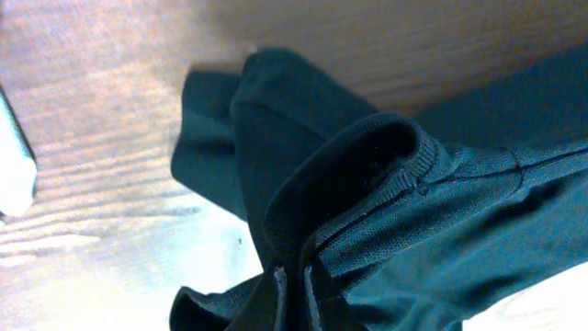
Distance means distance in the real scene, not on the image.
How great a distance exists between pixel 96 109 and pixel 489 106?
35.0cm

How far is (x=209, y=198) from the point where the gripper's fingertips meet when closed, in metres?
0.190

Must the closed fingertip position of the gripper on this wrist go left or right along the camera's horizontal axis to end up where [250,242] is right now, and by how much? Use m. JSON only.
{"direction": "left", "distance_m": 0.045}

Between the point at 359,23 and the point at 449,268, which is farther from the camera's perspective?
the point at 449,268

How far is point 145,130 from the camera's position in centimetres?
26.1

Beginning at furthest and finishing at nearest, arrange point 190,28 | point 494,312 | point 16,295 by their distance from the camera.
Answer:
point 494,312, point 16,295, point 190,28

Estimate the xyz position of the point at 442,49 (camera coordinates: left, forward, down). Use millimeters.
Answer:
(-135, 275, -108)

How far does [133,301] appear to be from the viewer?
29.4cm

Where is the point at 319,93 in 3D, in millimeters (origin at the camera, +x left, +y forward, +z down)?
(-20, 260, -63)

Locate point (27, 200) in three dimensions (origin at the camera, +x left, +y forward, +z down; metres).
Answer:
(0.234, 0.256, 0.031)

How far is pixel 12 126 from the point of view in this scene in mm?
242

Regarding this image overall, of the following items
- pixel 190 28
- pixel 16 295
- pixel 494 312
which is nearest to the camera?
pixel 190 28

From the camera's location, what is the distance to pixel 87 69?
24.6 centimetres

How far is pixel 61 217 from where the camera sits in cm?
26.9

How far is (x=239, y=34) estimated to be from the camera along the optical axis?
253 millimetres

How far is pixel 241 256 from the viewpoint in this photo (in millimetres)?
297

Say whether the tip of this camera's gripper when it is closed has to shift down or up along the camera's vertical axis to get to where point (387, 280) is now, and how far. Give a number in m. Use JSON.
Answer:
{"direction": "down", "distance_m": 0.087}

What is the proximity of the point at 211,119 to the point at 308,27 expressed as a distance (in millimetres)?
116

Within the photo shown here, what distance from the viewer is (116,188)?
26.9 centimetres

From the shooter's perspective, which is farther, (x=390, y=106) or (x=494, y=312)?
(x=494, y=312)

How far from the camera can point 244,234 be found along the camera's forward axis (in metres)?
0.293

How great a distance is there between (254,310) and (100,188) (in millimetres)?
267

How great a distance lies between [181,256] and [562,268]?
415mm

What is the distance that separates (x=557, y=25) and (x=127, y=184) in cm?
42.9

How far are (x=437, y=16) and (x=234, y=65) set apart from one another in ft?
0.617

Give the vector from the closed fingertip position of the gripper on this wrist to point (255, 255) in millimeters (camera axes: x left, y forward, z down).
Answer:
(40, 203, 56)

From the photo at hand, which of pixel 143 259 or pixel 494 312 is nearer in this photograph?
pixel 143 259
